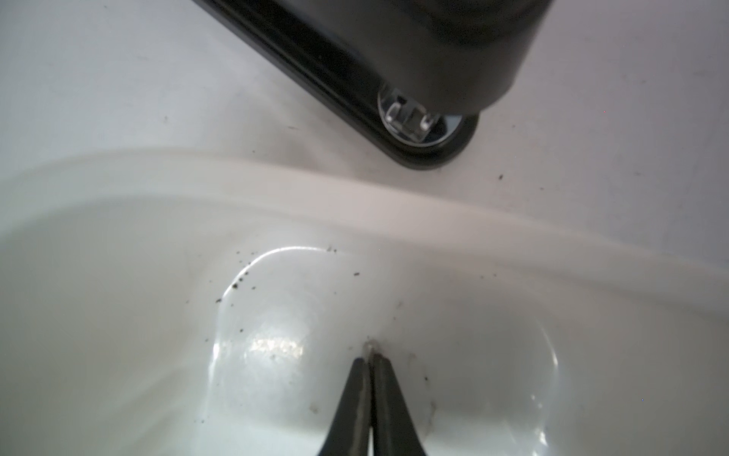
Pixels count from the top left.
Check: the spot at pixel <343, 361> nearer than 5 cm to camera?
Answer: Nope.
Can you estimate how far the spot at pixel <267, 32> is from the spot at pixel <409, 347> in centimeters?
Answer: Around 11.5 cm.
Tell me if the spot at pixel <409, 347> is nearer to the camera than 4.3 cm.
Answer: Nope.
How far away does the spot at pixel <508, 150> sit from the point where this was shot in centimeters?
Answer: Around 9.3 cm.
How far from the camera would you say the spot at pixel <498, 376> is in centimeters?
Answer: Around 9.6 cm.
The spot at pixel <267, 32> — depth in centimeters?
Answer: Around 8.6 cm.
